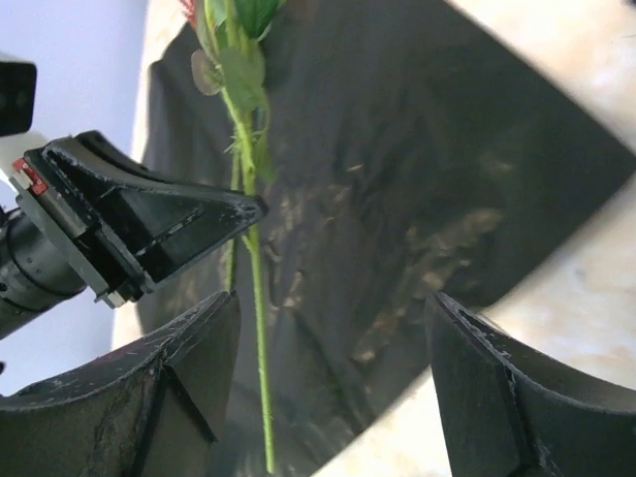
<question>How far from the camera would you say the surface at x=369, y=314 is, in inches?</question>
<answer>approx. 13.6 in</answer>
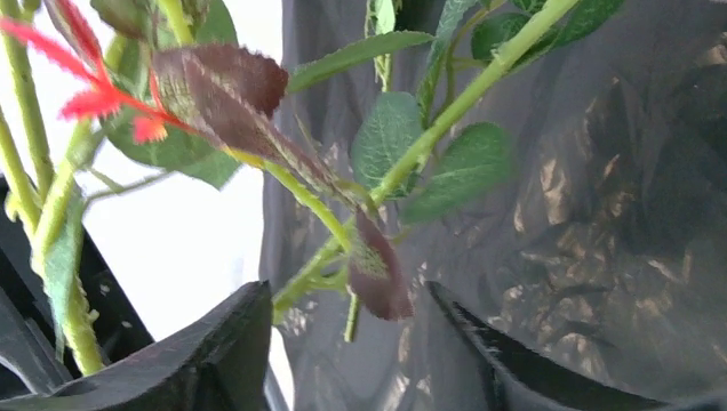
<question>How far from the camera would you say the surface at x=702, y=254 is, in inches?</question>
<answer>approx. 6.6 in</answer>
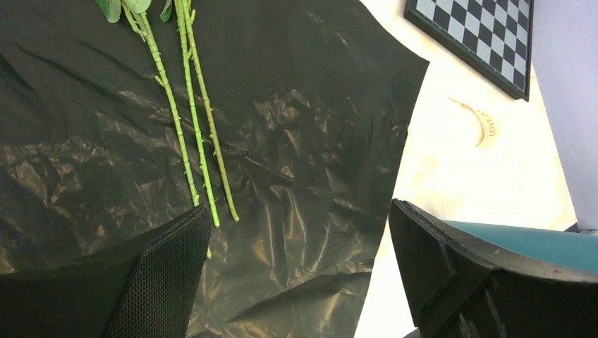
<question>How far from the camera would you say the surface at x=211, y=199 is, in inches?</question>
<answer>approx. 12.1 in</answer>
